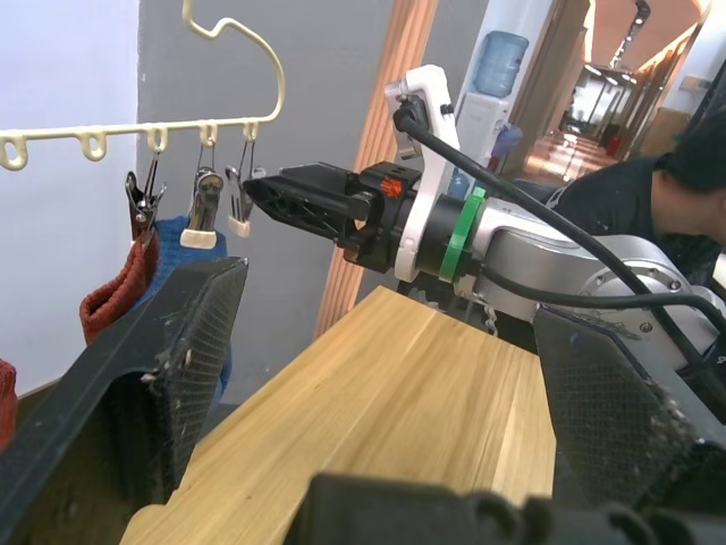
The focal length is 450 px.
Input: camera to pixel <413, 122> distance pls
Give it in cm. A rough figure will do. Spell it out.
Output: Twenty-two centimetres.
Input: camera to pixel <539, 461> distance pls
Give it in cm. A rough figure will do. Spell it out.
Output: Forty-three centimetres.
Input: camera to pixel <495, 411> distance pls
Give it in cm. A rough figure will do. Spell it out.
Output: Fifty centimetres.
